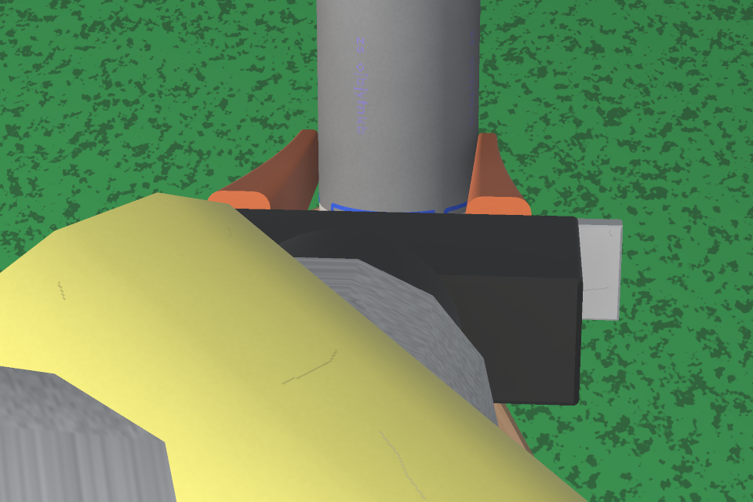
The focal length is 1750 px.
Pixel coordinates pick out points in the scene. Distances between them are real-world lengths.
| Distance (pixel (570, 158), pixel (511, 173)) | 61 mm |
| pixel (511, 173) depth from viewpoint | 1706 mm |
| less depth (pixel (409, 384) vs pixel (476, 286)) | Pixel (409, 384) |
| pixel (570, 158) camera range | 1714 mm |
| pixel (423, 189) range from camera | 488 mm |
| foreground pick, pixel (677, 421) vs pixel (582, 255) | Pixel (582, 255) |
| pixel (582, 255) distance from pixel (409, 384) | 168 mm |
